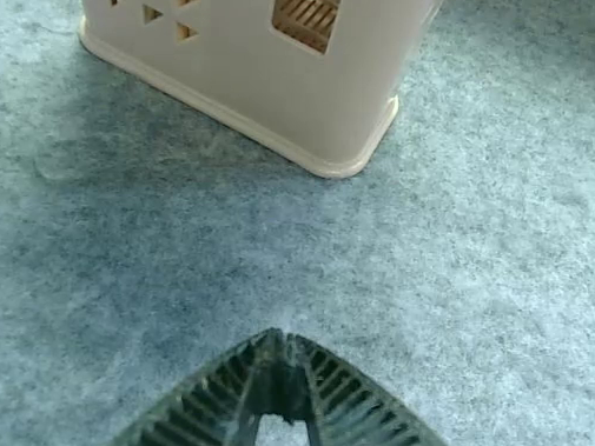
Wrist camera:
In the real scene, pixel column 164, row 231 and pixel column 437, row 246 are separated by 112 millimeters, point to point.
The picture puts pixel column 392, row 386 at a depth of 185 millimeters.
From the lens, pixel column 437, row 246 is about 223 millimeters away.
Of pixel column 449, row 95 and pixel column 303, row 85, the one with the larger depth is pixel column 449, row 95.
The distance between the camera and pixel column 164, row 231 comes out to 200 millimeters.
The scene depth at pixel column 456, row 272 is 217 millimeters.
